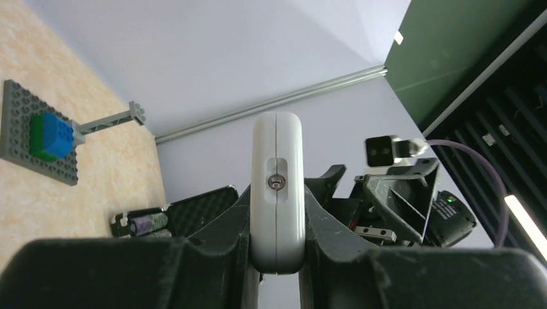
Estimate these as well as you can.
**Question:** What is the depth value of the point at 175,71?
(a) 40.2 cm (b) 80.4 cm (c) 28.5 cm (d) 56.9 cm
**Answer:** (b)

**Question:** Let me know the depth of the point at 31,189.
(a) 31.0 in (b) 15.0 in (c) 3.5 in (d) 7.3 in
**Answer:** (b)

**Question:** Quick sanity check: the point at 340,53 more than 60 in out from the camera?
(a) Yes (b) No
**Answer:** (b)

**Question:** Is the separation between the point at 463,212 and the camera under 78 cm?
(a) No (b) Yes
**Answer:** (b)

